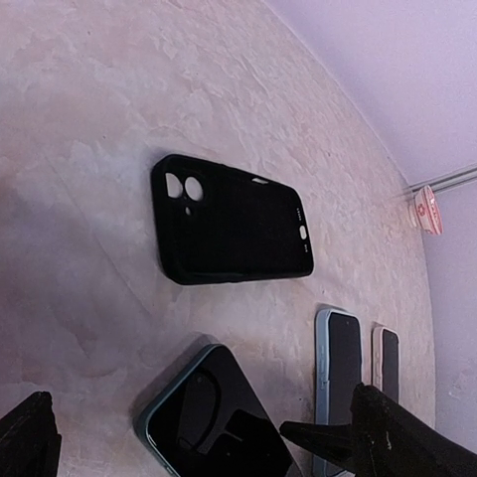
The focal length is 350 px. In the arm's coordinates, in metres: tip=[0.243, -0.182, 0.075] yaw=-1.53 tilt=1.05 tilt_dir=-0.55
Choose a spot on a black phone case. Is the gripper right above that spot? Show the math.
Black phone case: pixel (242, 234)
Going straight down, the gripper lands at: (94, 394)
Error right in the picture ≈ 0.099 m
Error up in the picture ≈ 0.098 m
Picture right, in the arm's axes = (cos(yaw), sin(yaw)) = (cos(-1.53), sin(-1.53)) = (0.041, -0.999)
Picture up, in the arm's axes = (-sin(yaw), cos(yaw)) = (0.999, 0.041)
Move = error right × picture right + error up × picture up = 0.099 × (0.041, -0.999) + 0.098 × (0.999, 0.041) = (0.102, -0.095) m
Target = tip + move = (0.243, -0.182) + (0.102, -0.095) = (0.345, -0.277) m
Length of the move = √(0.102² + (-0.095)²) = 0.139 m
Lined up (within 0.02 m)? 0.139 ≥ 0.02, so no
